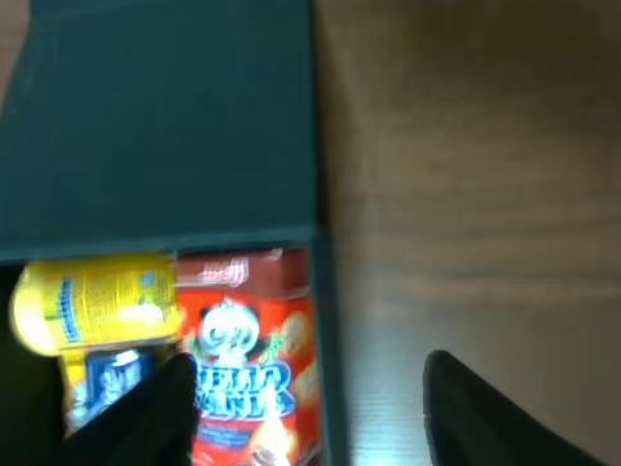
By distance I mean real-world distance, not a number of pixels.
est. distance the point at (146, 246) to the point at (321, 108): 5.5 in.
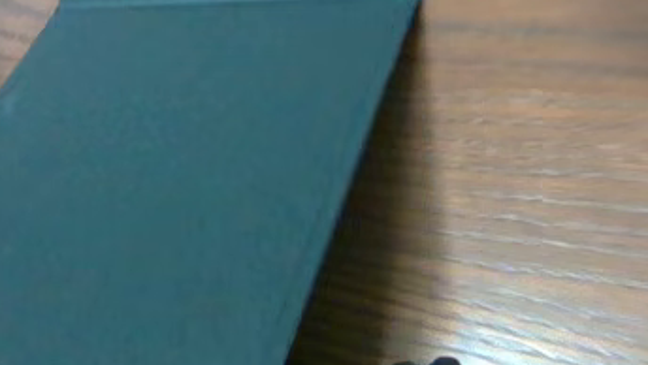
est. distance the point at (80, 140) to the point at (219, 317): 4.6 in.
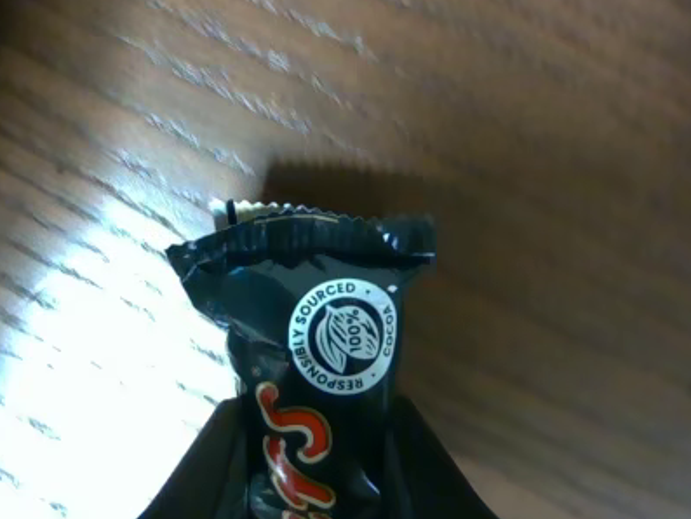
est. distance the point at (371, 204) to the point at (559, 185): 1.1 in.
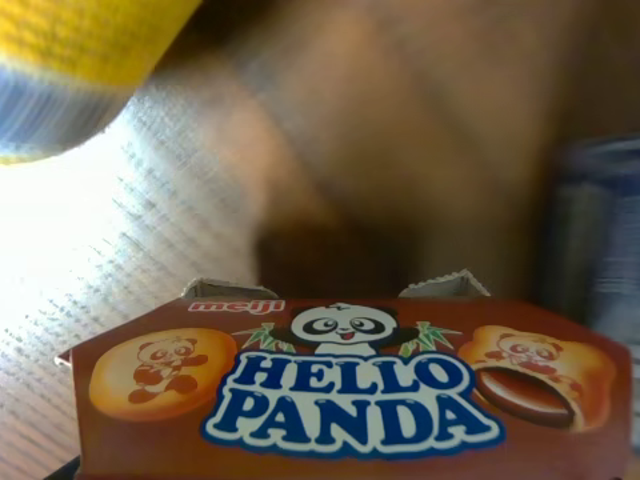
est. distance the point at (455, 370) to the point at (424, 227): 1.7 in.
